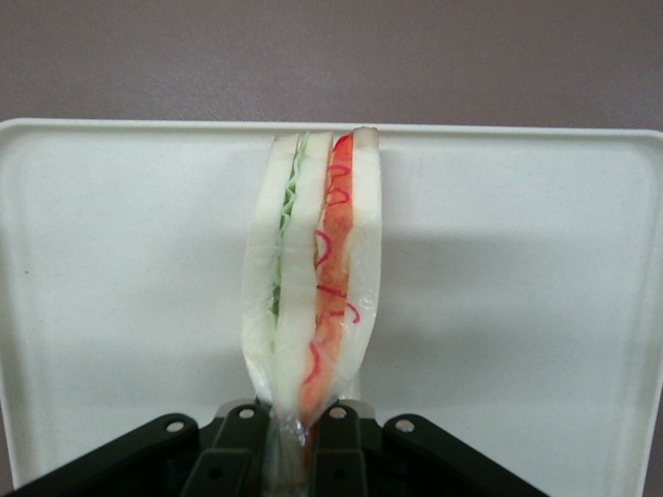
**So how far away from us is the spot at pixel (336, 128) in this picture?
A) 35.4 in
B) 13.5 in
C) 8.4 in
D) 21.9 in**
C) 8.4 in

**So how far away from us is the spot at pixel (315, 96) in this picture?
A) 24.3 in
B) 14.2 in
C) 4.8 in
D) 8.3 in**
D) 8.3 in

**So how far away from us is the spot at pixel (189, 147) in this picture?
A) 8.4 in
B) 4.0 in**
A) 8.4 in

